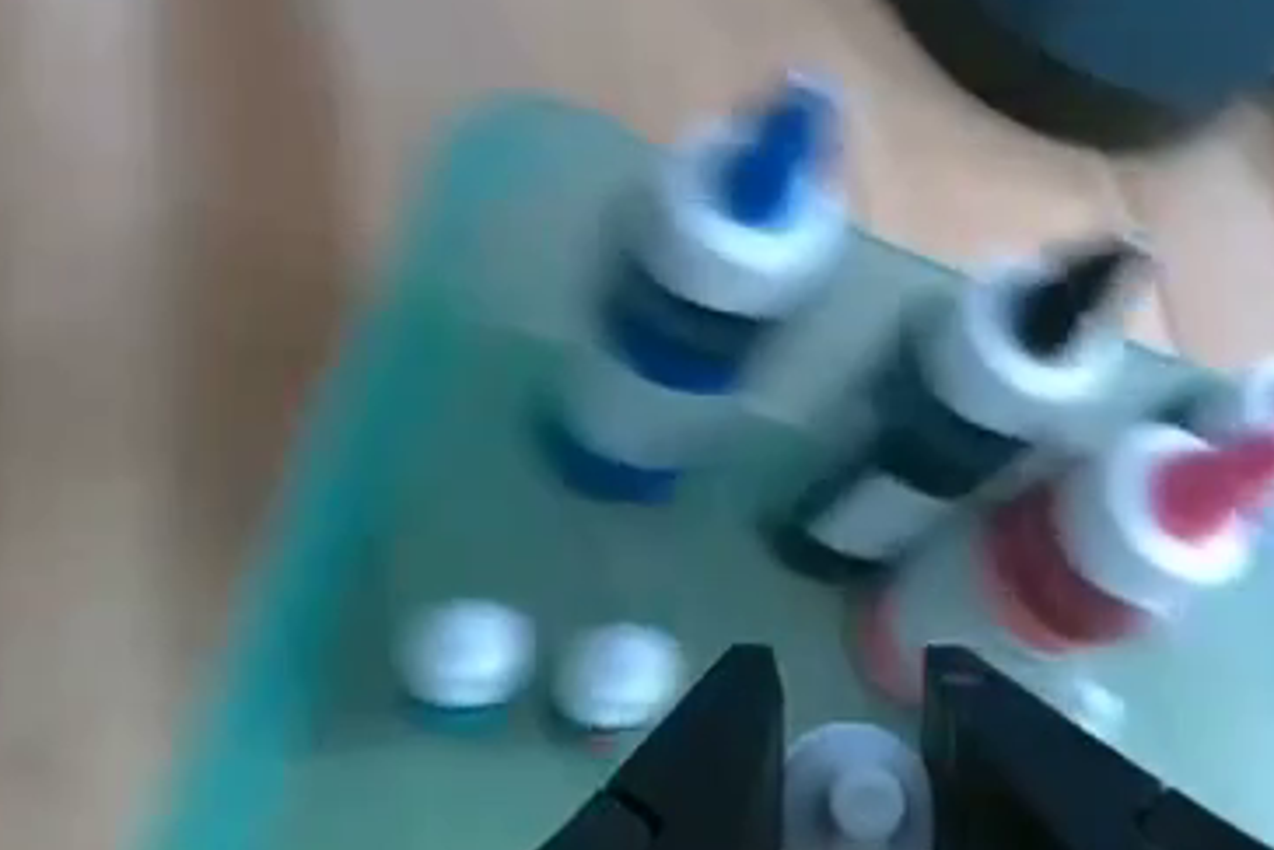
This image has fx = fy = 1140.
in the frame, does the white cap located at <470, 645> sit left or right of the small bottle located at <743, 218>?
left
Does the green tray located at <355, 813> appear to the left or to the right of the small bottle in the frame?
left
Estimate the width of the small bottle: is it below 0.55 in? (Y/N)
N
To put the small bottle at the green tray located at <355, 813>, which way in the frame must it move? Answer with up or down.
down
